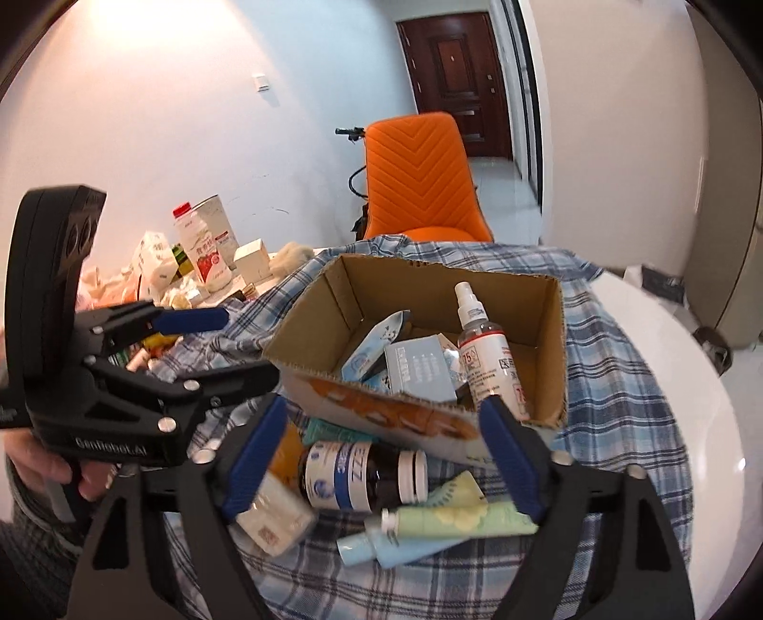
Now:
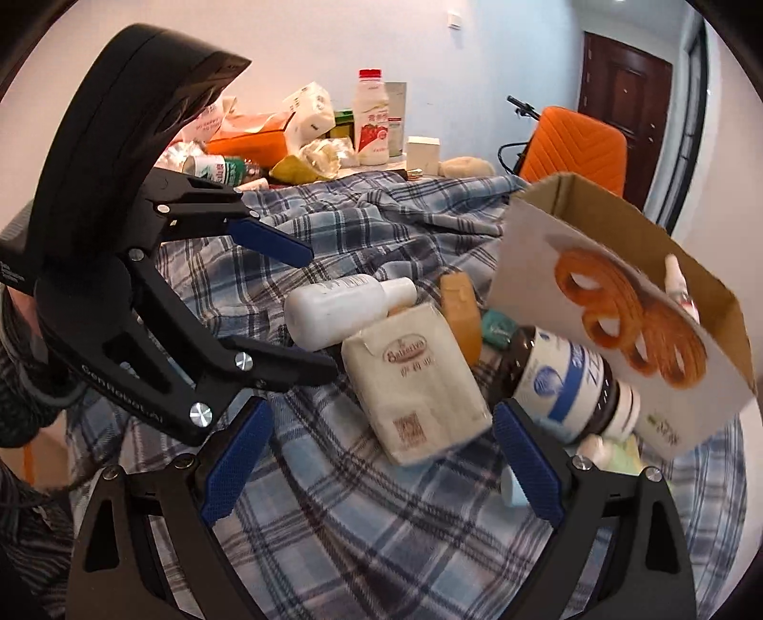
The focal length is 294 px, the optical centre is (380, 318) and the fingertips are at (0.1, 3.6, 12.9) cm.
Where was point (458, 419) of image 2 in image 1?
[288, 524]
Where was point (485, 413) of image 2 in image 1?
[304, 513]
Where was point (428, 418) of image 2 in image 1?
[273, 526]
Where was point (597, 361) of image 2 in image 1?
[361, 459]
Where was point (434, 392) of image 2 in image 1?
[268, 511]
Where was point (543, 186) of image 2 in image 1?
[311, 291]
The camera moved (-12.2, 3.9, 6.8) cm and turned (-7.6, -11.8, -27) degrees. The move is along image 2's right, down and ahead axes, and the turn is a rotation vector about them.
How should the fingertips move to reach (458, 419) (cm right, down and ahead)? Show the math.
In image 1: (288, 524)
Lens distortion: too large to triangulate
Depth by eye ≈ 13.1 cm
Right of the camera ≈ 3.7 cm
Down from the camera ≈ 4.8 cm
Offset = (right, down, depth) - fingertips = (3.7, 4.8, 13.1) - (0.1, 3.6, 12.9) = (3.6, 1.2, 0.2) cm
Between the fingers? maybe
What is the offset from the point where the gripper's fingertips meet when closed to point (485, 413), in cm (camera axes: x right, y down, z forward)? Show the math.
In image 1: (304, 513)
Lens distortion: too large to triangulate
Depth by eye ≈ 12.9 cm
Right of the camera ≈ 5.0 cm
Down from the camera ≈ 4.5 cm
Offset = (right, down, depth) - fingertips = (5.0, 4.5, 12.9) - (0.1, 3.6, 12.9) = (4.9, 0.9, 0.0) cm
Between the fingers? maybe
